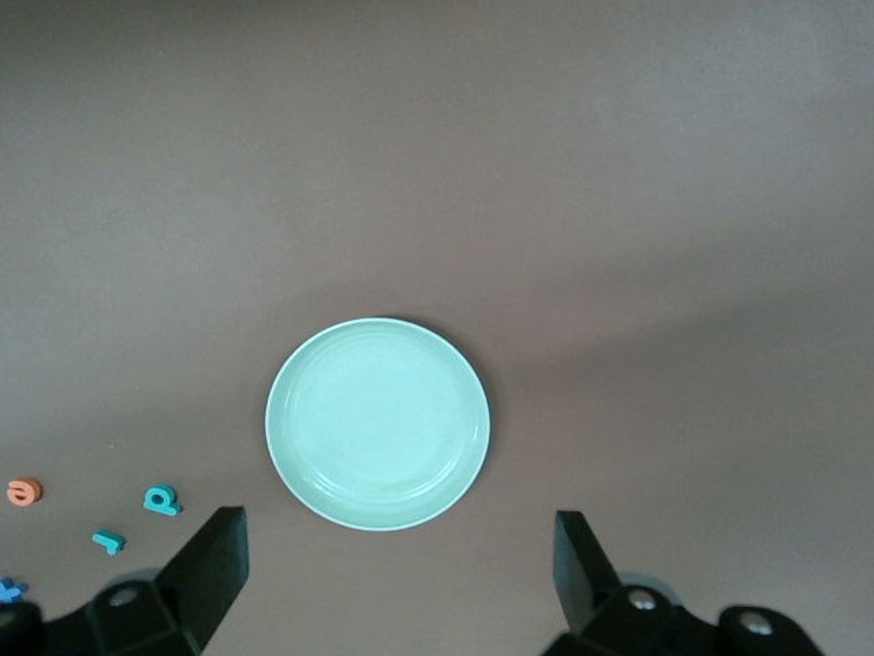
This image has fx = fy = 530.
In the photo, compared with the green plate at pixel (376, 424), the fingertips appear lower.
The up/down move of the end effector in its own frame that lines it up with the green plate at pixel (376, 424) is 6 centimeters down.
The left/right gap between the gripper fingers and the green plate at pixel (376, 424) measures 5 centimeters to the left.
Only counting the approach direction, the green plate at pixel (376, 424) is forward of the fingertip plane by 32 centimeters.
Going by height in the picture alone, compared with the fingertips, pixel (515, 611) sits lower.
